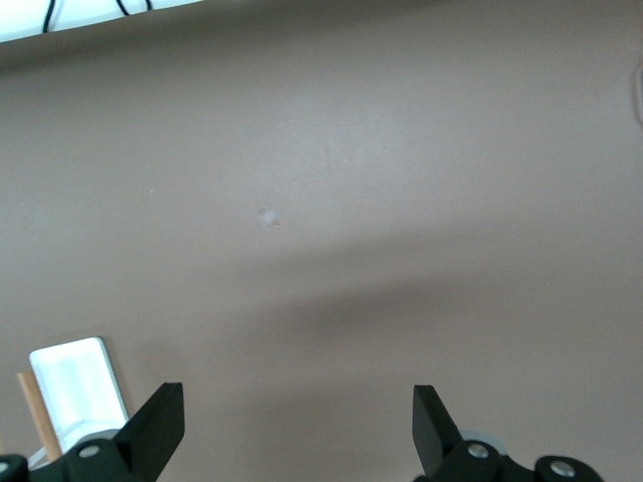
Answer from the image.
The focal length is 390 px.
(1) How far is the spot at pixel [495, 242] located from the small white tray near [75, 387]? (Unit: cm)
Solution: 62 centimeters.
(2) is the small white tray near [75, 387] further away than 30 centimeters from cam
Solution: Yep.
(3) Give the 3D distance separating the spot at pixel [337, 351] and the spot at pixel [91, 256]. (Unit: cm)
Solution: 36 centimeters.
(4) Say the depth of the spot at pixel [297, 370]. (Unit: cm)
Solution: 55 centimeters.
